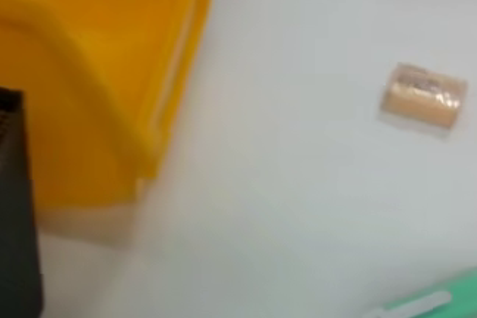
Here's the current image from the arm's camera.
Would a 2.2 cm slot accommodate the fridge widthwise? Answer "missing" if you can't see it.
missing

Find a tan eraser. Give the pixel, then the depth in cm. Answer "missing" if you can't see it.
<424, 96>, 40.5 cm

